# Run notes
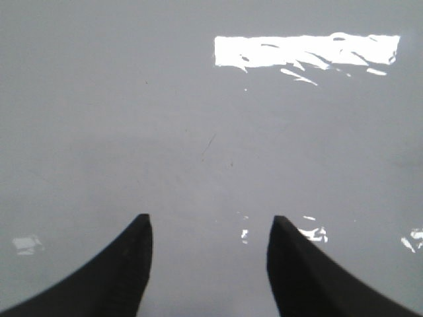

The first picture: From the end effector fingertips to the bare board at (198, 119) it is 11.0 centimeters.
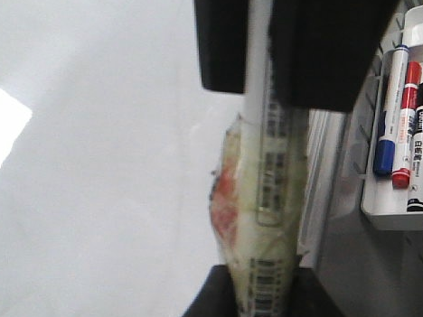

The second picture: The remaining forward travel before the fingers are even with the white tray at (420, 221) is 21.2 centimeters.
